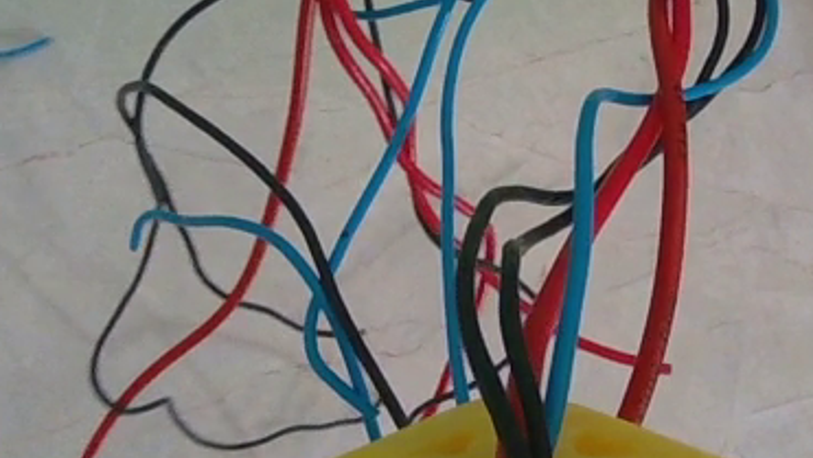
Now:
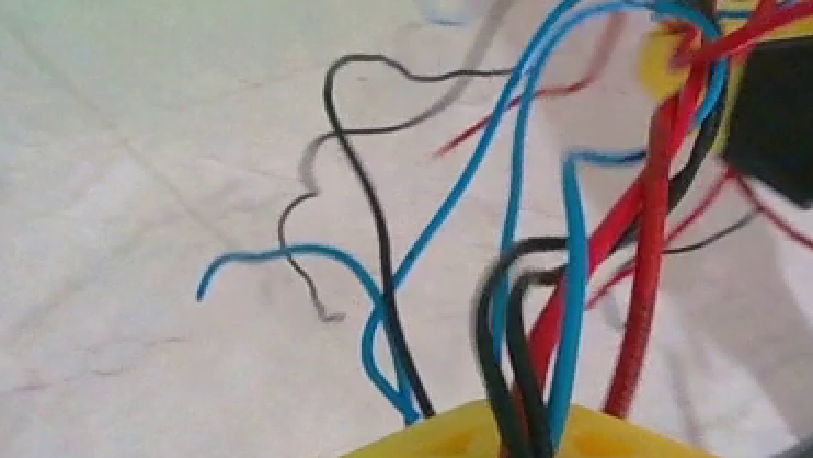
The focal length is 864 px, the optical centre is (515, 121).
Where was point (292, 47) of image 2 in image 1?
[575, 20]
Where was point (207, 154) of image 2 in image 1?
[491, 130]
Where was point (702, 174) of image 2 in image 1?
out of view
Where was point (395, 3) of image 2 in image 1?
out of view
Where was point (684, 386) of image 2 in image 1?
out of view
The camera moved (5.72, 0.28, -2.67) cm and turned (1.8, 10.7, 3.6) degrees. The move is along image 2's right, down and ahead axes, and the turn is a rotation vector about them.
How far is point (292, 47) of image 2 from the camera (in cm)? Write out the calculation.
In image 1: (575, 20)
Lens distortion: small
Corrected for the turn = (575, 20) rotated by (-1.8, -10.7, -3.6) degrees = (408, 49)
Parallax in x = 408 − 292 = 116 px
Pixels from centre = 408 − 515 = -107 px
Depth = (focal length × move right − pixels from centre × move ahead) ÷ parallax = (864 × 5.72 − (-107) × (-2.67)) ÷ 116 = (4942.08 − 285.69) ÷ 116 = 4656.39 ÷ 116 = 40.1 cm
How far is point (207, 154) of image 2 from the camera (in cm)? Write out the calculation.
In image 1: (491, 130)
Lens distortion: small
Corrected for the turn = (491, 130) rotated by (-1.8, -10.7, -3.6) degrees = (328, 164)
Parallax in x = 328 − 207 = 121 px
Pixels from centre = 328 − 515 = -187 px
Depth = (focal length × move right − pixels from centre × move ahead) ÷ parallax = (864 × 5.72 − (-187) × (-2.67)) ÷ 121 = (4942.08 − 499.29) ÷ 121 = 4442.79 ÷ 121 = 36.7 cm
